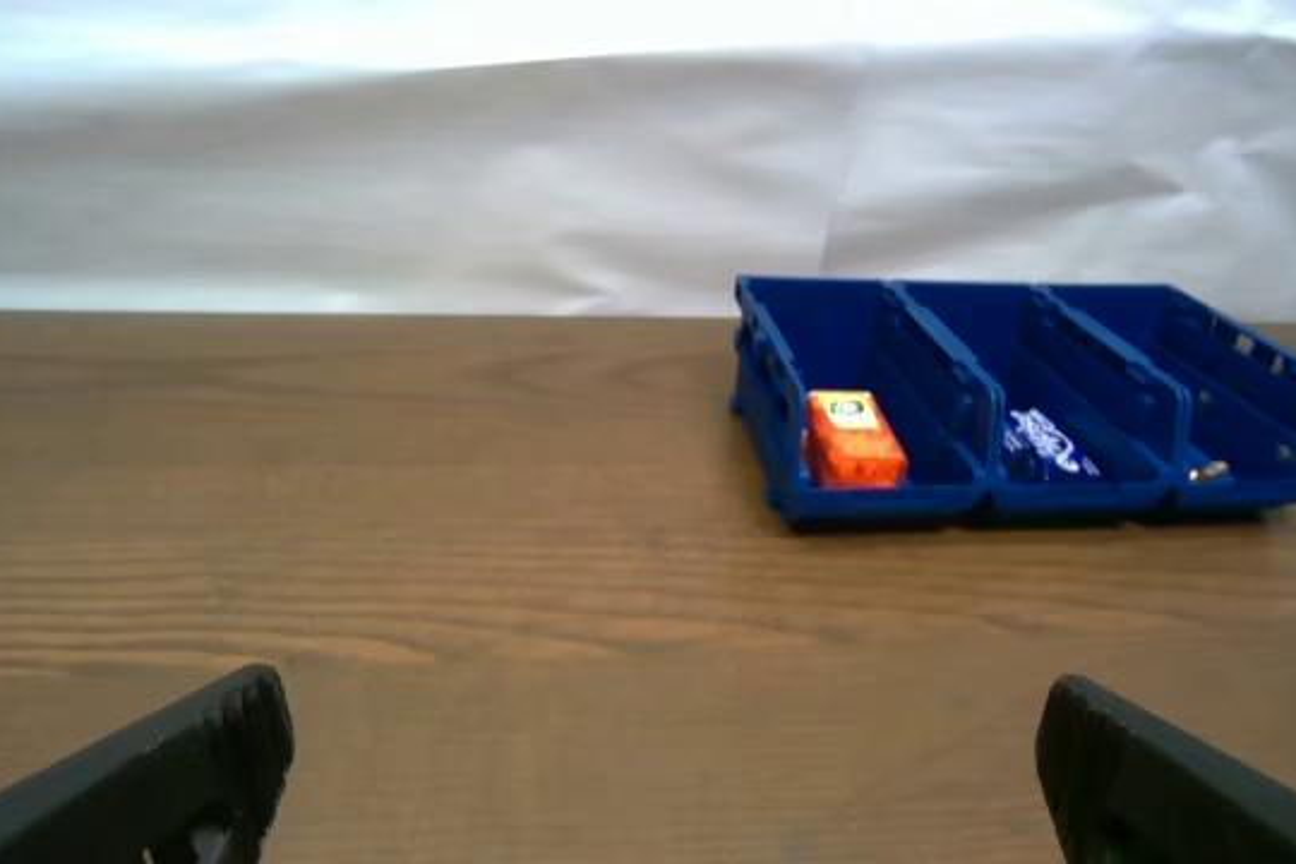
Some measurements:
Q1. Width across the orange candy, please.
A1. 4.6 centimeters.

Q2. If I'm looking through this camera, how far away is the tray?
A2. 38.5 centimeters.

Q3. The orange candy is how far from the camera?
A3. 39.8 centimeters.

